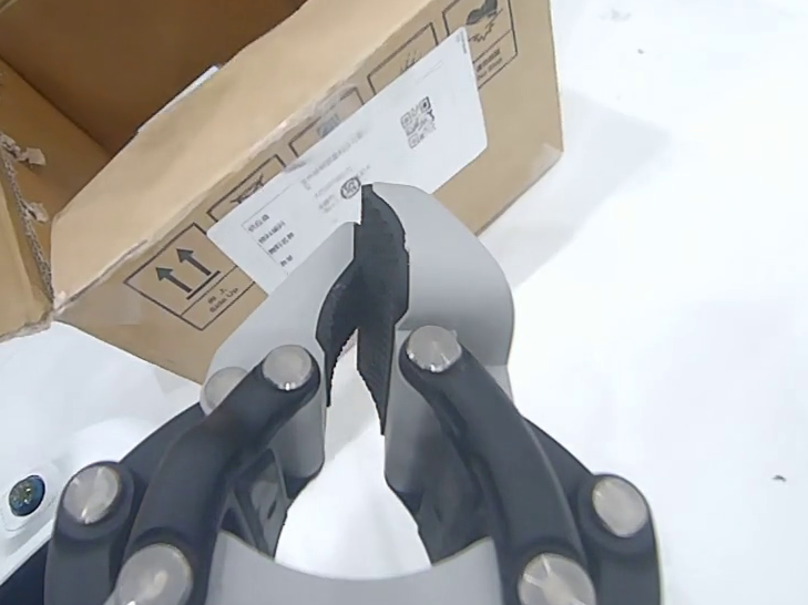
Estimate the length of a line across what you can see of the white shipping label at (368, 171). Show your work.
True size: about 12.6 cm
Opposite edges: (244, 271), (475, 86)
Size in pixels = sqrt((475 - 244)^2 + (271 - 86)^2) = 296 px
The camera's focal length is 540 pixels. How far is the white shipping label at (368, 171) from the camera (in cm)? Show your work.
Depth = focal length * true size / size in pixels = 540 * 12.6 / 296 = 23.0 cm
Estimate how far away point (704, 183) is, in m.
0.283
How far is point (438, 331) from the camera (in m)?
0.089
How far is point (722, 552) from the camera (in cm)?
20.5
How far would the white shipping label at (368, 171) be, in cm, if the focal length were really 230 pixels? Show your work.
Depth = focal length * true size / size in pixels = 230 * 12.6 / 296 = 9.8 cm
